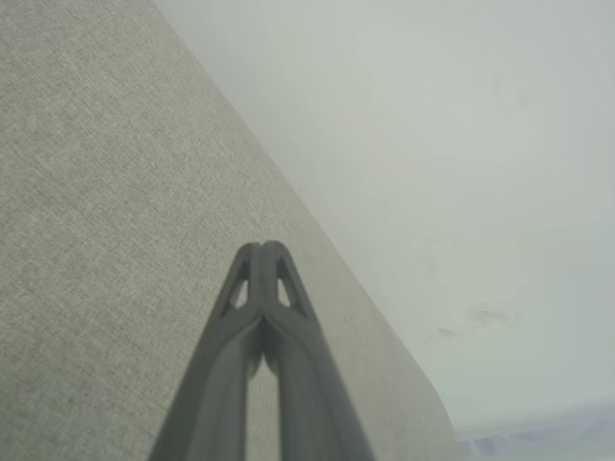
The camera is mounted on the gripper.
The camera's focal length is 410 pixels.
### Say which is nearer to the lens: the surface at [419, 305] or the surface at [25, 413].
The surface at [25, 413].

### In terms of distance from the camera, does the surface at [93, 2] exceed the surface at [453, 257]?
Nope.

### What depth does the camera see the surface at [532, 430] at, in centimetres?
108.3 cm.

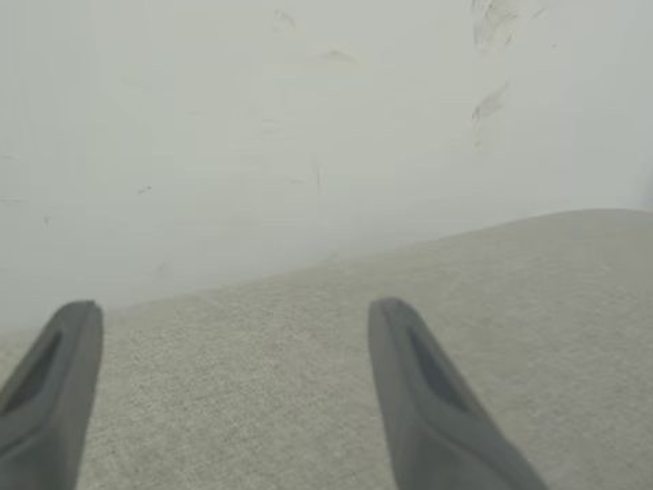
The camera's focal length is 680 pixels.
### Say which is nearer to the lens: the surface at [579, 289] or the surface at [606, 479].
The surface at [606, 479].

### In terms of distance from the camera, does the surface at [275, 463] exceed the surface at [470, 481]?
Yep.

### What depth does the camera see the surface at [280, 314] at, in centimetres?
30.4 cm.

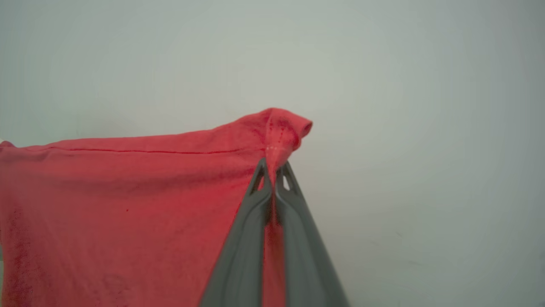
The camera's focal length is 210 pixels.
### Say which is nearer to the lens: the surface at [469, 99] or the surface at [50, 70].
The surface at [469, 99].

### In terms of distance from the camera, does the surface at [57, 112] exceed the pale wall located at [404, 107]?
Yep.

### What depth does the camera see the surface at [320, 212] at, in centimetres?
29.4 cm.

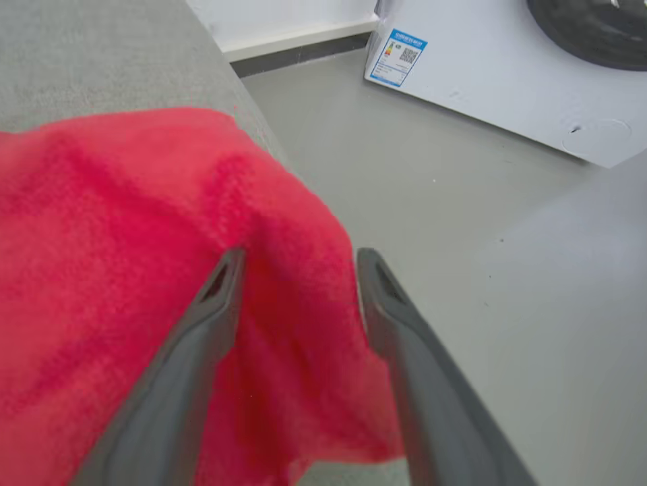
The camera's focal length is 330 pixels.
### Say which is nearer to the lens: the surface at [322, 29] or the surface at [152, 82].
The surface at [152, 82].

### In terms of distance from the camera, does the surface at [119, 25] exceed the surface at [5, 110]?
Yep.

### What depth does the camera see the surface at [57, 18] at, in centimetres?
16.2 cm.

